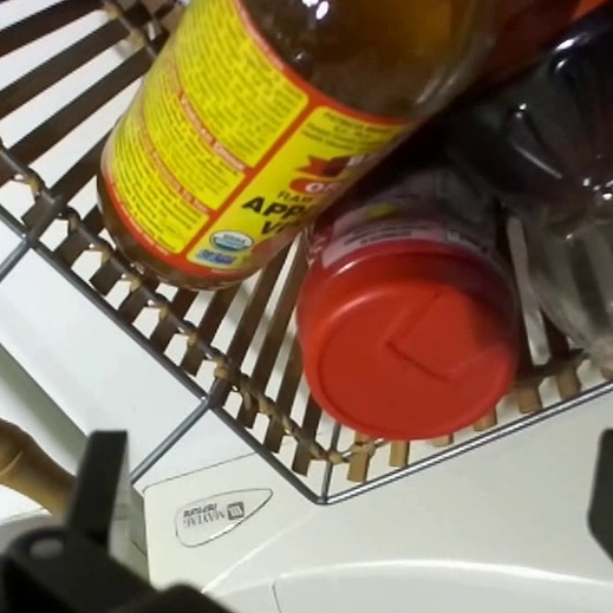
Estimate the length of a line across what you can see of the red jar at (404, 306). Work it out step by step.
Real span ~ 7.5 cm
Edges: (380, 190), (433, 439)
Span in pixels = sqrt((433 - 380)**2 + (439 - 190)**2) = 255 px
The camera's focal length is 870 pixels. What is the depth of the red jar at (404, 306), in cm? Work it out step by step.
Depth = focal length * real span / span in pixels = 870 * 7.5 / 255 = 25.6 cm
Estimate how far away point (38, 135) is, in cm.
29.7
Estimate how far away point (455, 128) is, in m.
0.259
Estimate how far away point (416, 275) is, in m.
0.232
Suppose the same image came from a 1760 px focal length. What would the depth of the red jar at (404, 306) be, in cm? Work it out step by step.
Depth = focal length * real span / span in pixels = 1760 * 7.5 / 255 = 51.8 cm
